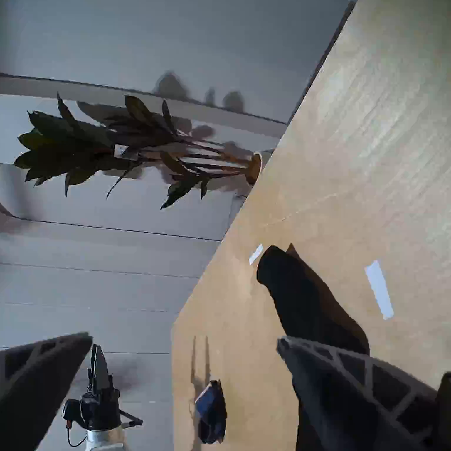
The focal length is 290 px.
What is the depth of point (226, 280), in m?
0.522
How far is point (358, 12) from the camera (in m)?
0.218
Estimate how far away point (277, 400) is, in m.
0.328
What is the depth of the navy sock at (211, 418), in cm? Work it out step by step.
Actual size ≈ 10.1 cm
Opposite edges: (208, 383), (214, 443)
Size in pixels = √((214 − 208)² + (443 − 383)²) = 60 px
Depth = focal length × actual size / size in pixels = 290 × 10.1 / 60 = 48.8 cm
